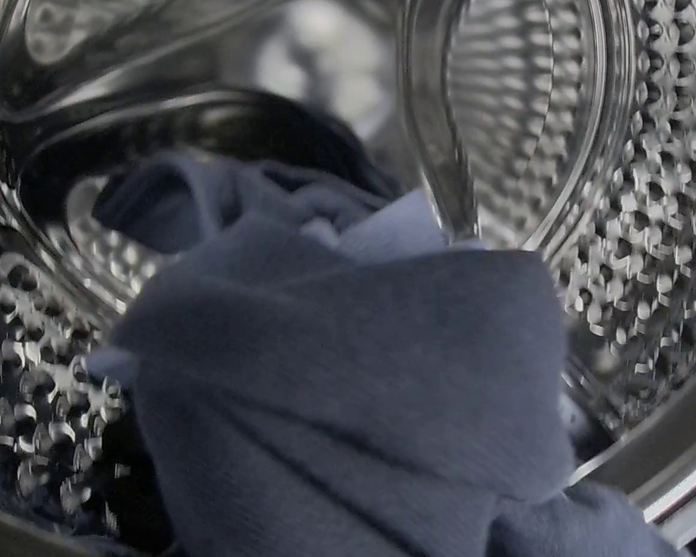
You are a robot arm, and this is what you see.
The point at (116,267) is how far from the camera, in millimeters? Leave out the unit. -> 202
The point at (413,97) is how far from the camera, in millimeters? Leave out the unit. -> 179
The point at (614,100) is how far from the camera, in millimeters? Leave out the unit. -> 205
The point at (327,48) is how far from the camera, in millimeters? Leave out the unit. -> 165
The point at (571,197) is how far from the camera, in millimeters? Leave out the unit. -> 255
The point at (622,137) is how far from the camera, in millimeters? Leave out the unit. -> 207
